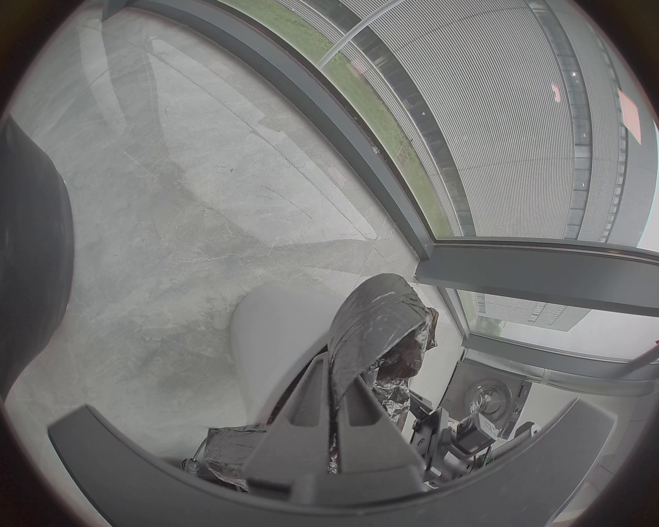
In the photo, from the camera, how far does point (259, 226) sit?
0.295m

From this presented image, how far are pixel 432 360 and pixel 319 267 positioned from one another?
104.4cm

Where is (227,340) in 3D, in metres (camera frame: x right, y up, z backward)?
(-0.182, -0.138, -0.277)

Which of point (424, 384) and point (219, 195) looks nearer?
point (219, 195)

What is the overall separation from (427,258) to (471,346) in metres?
1.545

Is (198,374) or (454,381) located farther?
(454,381)

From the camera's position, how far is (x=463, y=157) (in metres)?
0.308

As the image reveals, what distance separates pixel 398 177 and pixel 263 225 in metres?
0.379

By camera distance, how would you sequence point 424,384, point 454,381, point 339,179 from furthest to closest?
point 454,381 > point 424,384 > point 339,179

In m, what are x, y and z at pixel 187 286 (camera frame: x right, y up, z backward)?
(-0.225, -0.036, -0.235)

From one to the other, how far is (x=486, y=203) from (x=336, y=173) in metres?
0.415

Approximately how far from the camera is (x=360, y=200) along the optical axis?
1.389ft

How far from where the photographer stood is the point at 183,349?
0.231 meters

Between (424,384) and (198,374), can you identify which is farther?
(424,384)

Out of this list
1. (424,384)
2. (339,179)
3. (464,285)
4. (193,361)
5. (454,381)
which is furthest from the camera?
(454,381)

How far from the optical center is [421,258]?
2.024ft

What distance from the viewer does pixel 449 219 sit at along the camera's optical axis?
0.499 meters

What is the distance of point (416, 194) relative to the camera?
484 mm

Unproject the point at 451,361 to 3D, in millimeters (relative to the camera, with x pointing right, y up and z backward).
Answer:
(1104, -886, -1288)

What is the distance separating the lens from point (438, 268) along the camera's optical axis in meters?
0.565

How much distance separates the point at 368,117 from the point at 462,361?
2.260m

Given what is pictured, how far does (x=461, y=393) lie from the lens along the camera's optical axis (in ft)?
4.317

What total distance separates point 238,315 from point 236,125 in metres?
0.329
